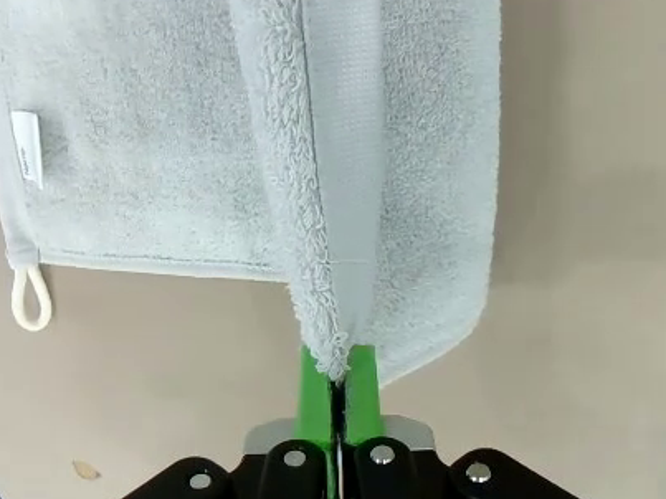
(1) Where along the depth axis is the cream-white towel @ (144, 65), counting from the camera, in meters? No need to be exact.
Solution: 0.21 meters
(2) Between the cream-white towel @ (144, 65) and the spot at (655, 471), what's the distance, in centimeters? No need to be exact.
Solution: 30 centimeters
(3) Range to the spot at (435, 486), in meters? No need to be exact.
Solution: 0.10 meters
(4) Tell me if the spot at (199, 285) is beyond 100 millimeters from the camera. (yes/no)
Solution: Yes
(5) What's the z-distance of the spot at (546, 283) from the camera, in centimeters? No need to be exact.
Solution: 22 centimeters
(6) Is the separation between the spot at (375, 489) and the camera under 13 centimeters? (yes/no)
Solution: Yes
